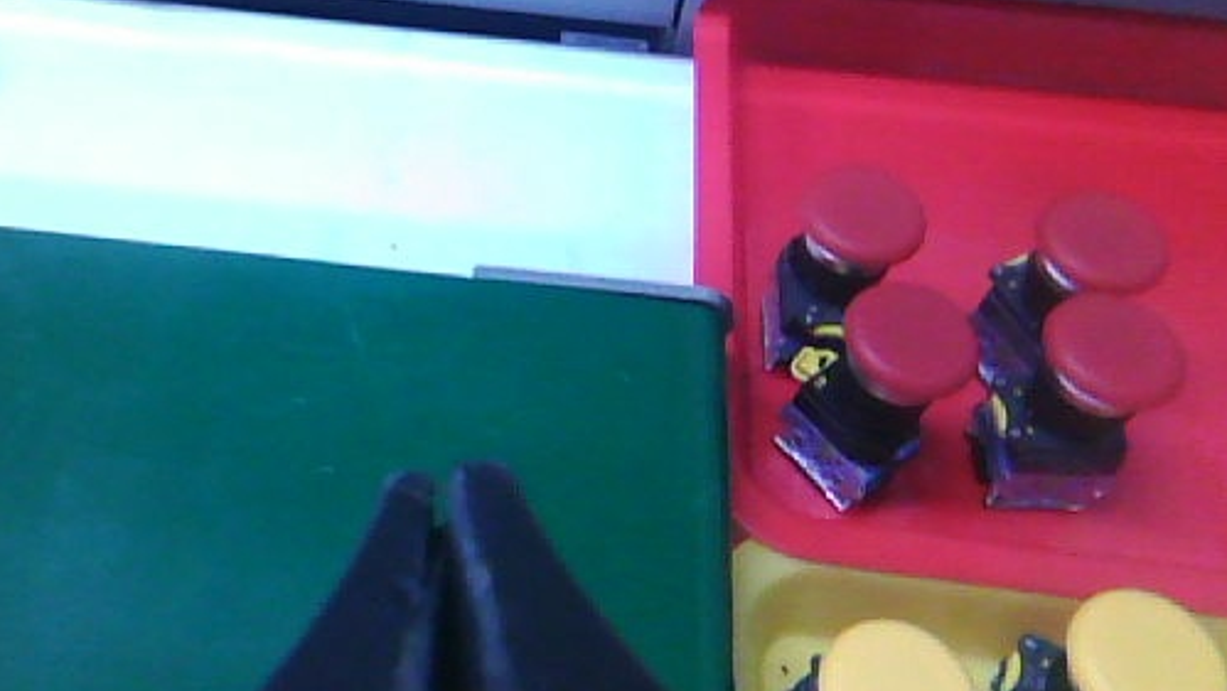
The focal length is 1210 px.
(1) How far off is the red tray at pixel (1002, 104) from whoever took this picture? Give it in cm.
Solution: 50 cm
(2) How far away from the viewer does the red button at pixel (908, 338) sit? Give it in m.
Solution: 0.35 m
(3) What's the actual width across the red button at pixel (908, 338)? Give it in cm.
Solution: 4 cm
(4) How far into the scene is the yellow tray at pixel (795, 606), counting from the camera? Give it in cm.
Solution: 36 cm
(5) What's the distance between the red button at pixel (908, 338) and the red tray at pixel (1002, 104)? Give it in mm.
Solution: 205 mm
